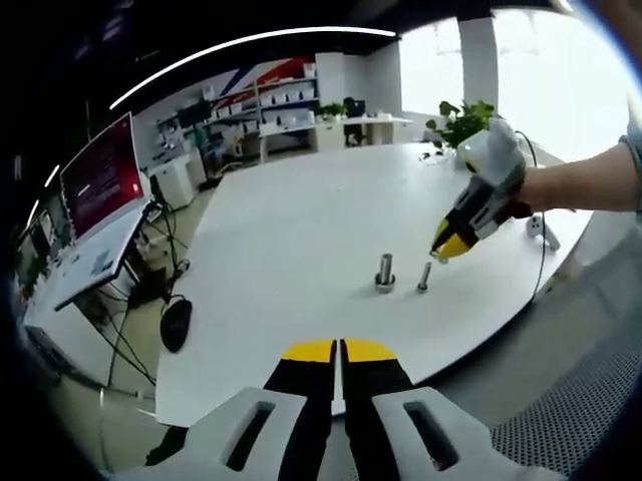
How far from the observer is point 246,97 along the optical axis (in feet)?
13.592

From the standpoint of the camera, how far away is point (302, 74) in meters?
4.147

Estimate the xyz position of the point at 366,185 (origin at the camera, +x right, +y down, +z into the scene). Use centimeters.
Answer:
(11.1, -19.6, 70.1)

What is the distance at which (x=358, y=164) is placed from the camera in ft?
2.965

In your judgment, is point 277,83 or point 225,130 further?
point 225,130

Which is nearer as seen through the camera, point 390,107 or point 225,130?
point 390,107

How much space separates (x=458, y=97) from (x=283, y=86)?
162.06 inches

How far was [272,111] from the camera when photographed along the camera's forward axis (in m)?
4.429

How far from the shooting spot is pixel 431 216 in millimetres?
517

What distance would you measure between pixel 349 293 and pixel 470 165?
0.269m

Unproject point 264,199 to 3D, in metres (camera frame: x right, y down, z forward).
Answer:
(-0.238, -0.149, 0.690)

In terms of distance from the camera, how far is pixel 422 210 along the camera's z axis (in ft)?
1.788

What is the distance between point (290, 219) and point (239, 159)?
4.464 metres

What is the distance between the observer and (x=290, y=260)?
43.3 cm

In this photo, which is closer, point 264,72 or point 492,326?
point 492,326

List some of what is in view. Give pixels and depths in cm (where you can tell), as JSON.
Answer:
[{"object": "plant", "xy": [459, 120], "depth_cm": 72.7}, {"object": "thin stud", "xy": [424, 278], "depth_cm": 32.8}, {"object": "thick threaded stud", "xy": [385, 273], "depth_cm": 32.6}, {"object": "white table", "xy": [301, 220], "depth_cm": 55.4}, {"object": "red monitor", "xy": [100, 175]}]

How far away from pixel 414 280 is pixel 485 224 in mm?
172

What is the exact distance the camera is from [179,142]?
345.0 centimetres
